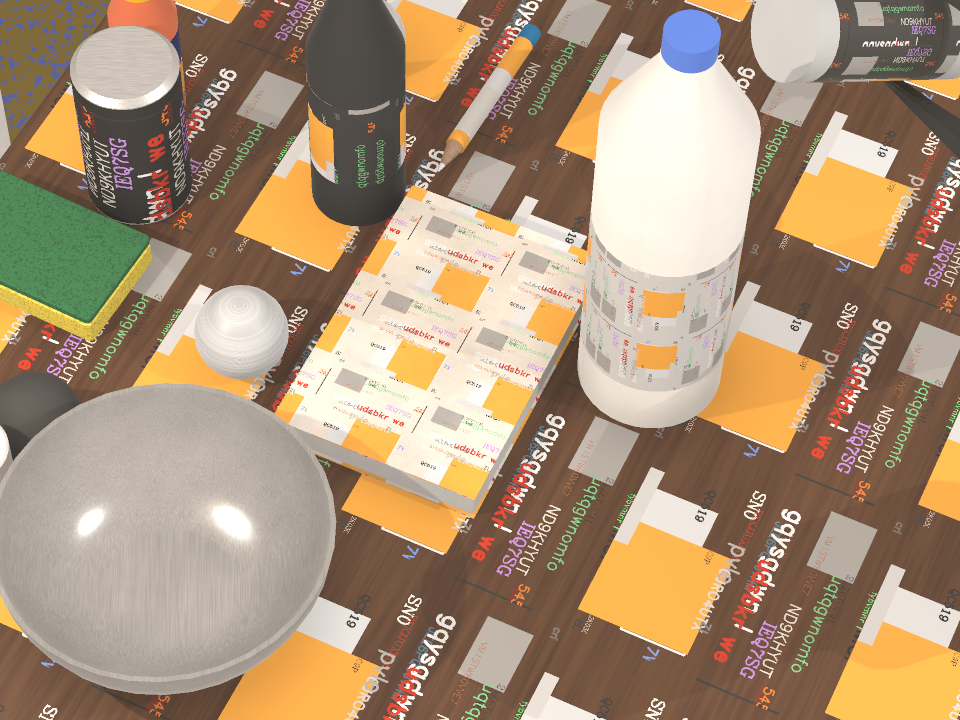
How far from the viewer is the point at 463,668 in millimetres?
1563

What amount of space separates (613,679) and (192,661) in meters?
0.24

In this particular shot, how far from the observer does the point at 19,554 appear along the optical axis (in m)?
1.55

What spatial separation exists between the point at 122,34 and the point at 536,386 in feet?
1.08

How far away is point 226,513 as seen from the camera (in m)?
1.61

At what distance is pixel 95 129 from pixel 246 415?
213 millimetres

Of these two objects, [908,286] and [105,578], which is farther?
[908,286]

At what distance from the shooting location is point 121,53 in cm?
165.6

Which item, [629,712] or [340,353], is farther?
[340,353]

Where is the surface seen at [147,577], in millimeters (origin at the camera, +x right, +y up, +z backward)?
(-192, -126, -1588)

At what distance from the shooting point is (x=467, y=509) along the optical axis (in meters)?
1.62

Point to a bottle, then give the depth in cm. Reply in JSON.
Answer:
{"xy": [666, 230], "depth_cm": 149.5}

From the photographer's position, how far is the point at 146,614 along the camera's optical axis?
5.164 ft

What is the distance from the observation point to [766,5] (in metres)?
1.58

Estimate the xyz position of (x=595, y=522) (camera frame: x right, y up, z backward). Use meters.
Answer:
(0.068, -0.096, -1.619)

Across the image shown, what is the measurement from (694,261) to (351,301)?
254 mm

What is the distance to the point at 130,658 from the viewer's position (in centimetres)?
155.4

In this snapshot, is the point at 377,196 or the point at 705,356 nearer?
the point at 705,356

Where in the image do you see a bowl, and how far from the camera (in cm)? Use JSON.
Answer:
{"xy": [164, 537], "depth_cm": 160.3}
